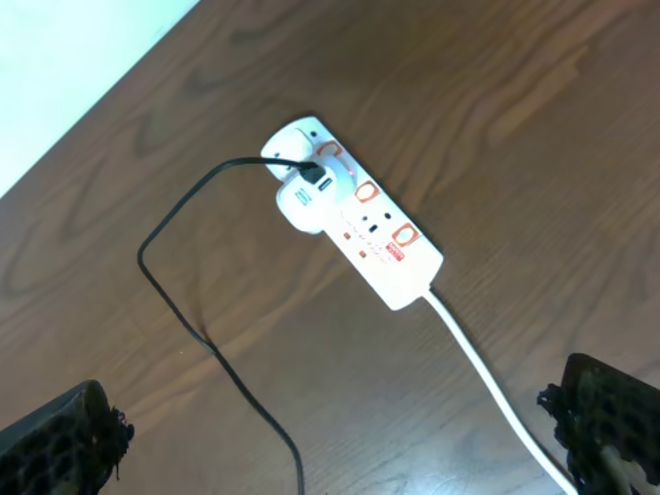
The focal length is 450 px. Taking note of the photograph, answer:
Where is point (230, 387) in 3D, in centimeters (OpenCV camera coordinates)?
(-10.1, 14.1, 44.9)

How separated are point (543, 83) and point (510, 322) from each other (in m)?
0.221

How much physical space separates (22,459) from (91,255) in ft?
1.640

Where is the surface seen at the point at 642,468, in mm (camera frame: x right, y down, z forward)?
(48, 34, 69)

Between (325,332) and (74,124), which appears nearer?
(325,332)

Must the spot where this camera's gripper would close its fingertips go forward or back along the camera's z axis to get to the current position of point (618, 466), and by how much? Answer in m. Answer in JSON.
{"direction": "back", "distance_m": 0.020}

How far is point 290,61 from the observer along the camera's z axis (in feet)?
1.555

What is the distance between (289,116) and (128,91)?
20.8cm

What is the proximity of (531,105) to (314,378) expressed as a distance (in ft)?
1.071

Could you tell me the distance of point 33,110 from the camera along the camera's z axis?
0.486 meters

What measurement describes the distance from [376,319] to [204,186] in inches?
9.14

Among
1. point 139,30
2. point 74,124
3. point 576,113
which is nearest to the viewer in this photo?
point 576,113

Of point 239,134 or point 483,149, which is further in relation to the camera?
point 239,134

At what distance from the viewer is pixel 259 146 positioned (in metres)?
0.471

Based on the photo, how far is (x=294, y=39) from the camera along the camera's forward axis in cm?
47.6

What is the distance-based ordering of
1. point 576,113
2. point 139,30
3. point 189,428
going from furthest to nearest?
1. point 139,30
2. point 189,428
3. point 576,113

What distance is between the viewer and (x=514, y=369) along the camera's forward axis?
39.0 centimetres

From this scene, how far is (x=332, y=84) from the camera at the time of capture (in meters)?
0.460

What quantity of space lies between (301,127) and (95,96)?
0.909 ft

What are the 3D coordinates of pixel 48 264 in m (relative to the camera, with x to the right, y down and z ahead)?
(-0.335, 0.021, 0.521)

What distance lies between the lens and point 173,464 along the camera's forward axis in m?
0.454

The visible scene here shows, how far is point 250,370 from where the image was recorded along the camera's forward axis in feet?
1.462

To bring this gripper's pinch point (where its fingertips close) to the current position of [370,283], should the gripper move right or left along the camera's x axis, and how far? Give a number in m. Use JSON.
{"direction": "right", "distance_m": 0.038}

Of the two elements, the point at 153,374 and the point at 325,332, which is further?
the point at 153,374

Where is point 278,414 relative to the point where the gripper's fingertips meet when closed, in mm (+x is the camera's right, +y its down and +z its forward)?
(-48, 128, 339)

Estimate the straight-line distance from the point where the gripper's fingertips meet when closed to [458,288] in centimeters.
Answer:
33.5

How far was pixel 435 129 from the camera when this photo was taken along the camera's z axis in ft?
1.414
